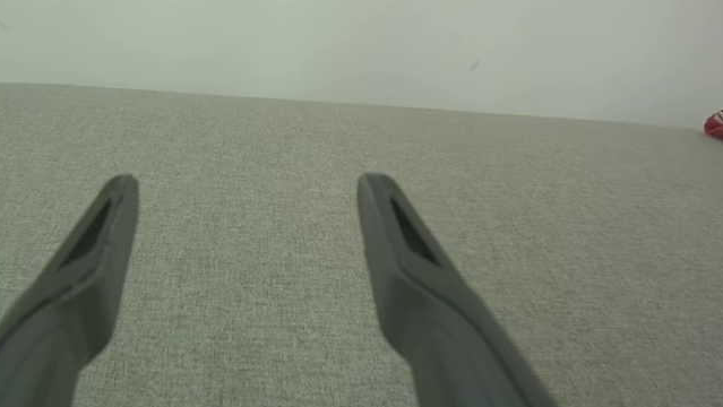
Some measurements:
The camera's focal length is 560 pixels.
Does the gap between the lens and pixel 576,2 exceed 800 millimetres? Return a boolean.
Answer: false
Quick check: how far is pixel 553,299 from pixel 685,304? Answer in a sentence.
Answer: Pixel 553,299 and pixel 685,304 sit about 72 millimetres from each other.
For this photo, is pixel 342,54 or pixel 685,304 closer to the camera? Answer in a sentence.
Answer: Out of pixel 342,54 and pixel 685,304, closest to the camera is pixel 685,304.
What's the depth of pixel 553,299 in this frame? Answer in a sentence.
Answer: Pixel 553,299 has a depth from the camera of 305 millimetres.
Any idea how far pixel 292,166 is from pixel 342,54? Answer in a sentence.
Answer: Measured in 3D, the distance from pixel 292,166 to pixel 342,54 is 292 millimetres.
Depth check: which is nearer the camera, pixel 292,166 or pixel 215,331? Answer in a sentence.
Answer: Of pixel 215,331 and pixel 292,166, the one nearer the lens is pixel 215,331.
